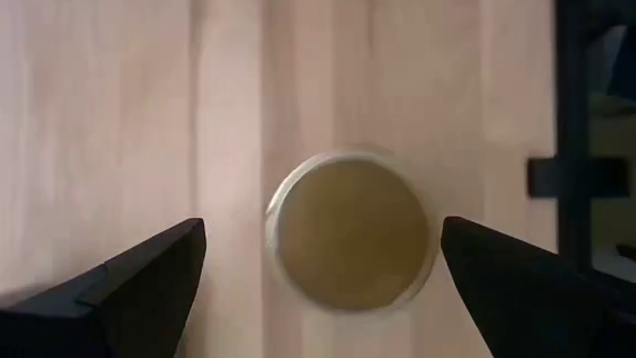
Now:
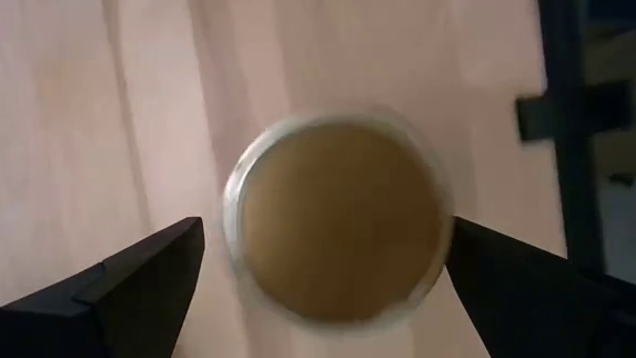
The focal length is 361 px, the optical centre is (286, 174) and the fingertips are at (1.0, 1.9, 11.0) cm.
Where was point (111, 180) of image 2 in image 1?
[171, 174]
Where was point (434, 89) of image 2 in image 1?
[458, 140]
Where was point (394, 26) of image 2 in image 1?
[432, 82]
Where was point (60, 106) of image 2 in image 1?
[138, 105]
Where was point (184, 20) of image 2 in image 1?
[255, 52]
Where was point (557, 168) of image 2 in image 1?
[557, 224]
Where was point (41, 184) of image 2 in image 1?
[110, 169]
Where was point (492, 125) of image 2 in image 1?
[504, 177]
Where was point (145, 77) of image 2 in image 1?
[214, 95]
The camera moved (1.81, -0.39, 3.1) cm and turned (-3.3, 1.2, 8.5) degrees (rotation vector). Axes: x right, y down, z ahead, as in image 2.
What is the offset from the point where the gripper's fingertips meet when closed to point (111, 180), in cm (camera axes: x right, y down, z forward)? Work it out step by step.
Same point in image 1: (171, 174)
Lens distortion: small
Without the rotation = (171, 174) rotated by (3.3, -1.2, -8.5) degrees = (162, 171)
Shift in x = 162 - 111 = 51 px
Pixels from centre = 162 - 286 = -124 px
Depth = (focal length · move right - pixels from centre · move ahead) / shift = (361 · 1.81 - (-124) · 3.1) / 51 = (653.41 - (-384.4)) / 51 = 1037.81 / 51 = 20.3 cm
Right of the camera = (x - centre x) · depth / focal length = (111 - 286) · 20.3 / 361 = -9.8 cm
Down from the camera = (y - centre y) · depth / focal length = (180 - 174) · 20.3 / 361 = 0.3 cm
Offset = (right, down, depth) - fingertips = (-9.8, 0.3, 20.3) - (1.0, 1.9, 11.0) = (-10.8, -1.6, 9.3) cm
Between the fingers? no
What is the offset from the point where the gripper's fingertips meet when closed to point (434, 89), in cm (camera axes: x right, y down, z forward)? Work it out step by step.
Same point in image 1: (458, 140)
Lens distortion: small
Without the rotation = (458, 140) rotated by (3.3, -1.2, -8.5) degrees = (442, 95)
Shift in x = 442 - 434 = 8 px, too small to triangulate
Estimated depth ≈ 19.1 cm
Right of the camera = (x - centre x) · depth / focal length = (434 - 286) · 19.1 / 361 = 7.8 cm
Down from the camera = (y - centre y) · depth / focal length = (89 - 174) · 19.1 / 361 = -4.5 cm
Offset = (right, down, depth) - fingertips = (7.8, -4.5, 19.1) - (1.0, 1.9, 11.0) = (6.8, -6.4, 8.1) cm
Between the fingers? no
